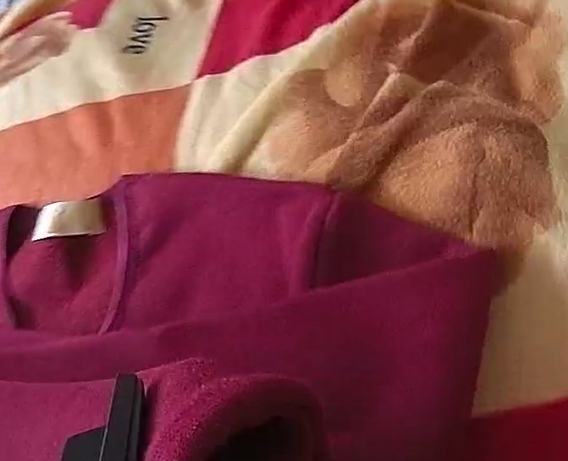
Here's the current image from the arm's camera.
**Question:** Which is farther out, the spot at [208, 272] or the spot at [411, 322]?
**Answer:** The spot at [208, 272]

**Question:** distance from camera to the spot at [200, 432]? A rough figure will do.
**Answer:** 9 centimeters

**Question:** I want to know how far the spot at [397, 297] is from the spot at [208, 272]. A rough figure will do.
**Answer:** 9 centimeters

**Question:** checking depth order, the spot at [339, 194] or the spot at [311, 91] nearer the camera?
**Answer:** The spot at [339, 194]

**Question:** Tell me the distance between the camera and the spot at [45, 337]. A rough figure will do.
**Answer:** 24 centimeters

